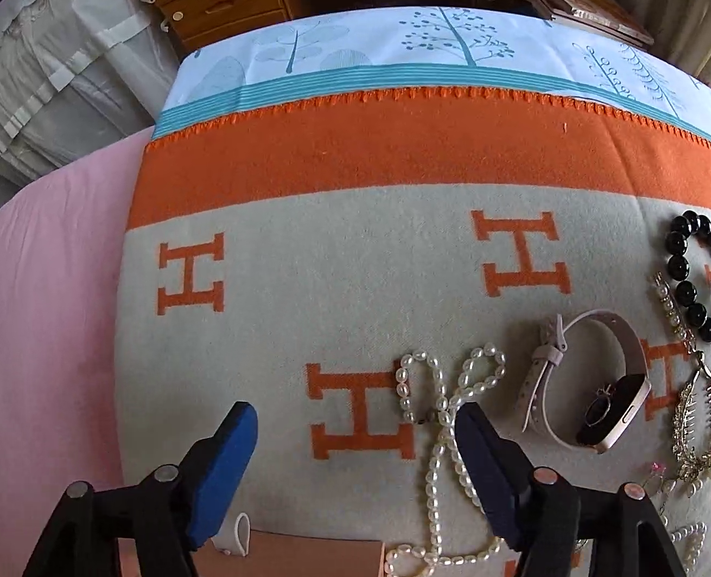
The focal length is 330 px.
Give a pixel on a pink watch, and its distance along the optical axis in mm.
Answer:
(624, 345), 122 mm

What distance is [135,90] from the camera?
732 millimetres

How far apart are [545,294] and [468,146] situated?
0.089m

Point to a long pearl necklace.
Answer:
(432, 496)

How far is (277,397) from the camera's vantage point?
14.5 cm

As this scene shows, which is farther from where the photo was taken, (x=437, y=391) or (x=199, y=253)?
(x=199, y=253)

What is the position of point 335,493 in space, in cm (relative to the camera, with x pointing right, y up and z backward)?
(-0.9, -9.2, -13.1)

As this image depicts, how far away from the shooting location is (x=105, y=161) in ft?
1.259

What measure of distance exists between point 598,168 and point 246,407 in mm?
222

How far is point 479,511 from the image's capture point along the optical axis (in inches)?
4.71

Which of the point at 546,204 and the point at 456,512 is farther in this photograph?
the point at 546,204

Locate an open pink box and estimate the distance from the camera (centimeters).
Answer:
(293, 573), 9.3 centimeters

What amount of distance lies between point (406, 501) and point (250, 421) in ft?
0.265

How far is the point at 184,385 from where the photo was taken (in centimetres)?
15.3

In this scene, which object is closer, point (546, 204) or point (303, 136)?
point (546, 204)

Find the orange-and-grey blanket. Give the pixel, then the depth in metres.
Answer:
[354,145], 0.174 metres

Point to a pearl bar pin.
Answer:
(672, 307)

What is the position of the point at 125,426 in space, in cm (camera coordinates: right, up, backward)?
(-13.8, -7.9, -15.2)

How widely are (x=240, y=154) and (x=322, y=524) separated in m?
0.208

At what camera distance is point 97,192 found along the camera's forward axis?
14.56 inches

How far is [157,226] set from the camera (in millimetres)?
180

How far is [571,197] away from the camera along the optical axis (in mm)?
151

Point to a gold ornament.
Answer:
(701, 421)
